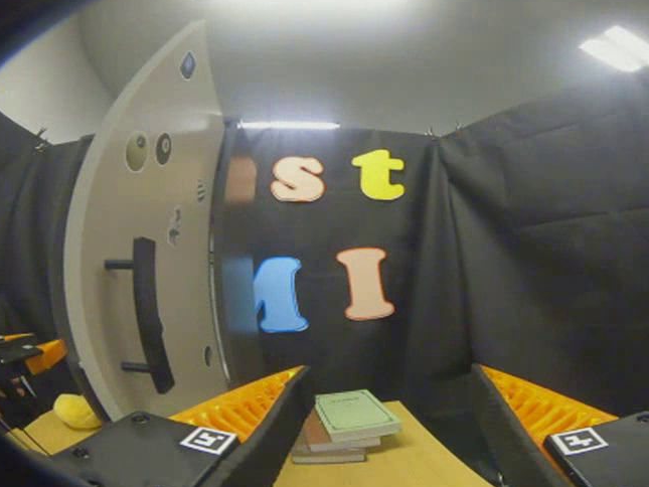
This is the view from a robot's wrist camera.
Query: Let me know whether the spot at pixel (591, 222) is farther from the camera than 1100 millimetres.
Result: no
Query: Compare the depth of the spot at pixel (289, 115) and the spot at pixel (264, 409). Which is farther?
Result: the spot at pixel (289, 115)
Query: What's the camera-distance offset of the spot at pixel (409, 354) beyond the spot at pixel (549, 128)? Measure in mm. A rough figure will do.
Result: 408 millimetres
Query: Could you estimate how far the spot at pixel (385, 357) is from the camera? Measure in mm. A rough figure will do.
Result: 1060 millimetres
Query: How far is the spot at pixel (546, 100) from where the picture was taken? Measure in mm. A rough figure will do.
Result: 672 millimetres
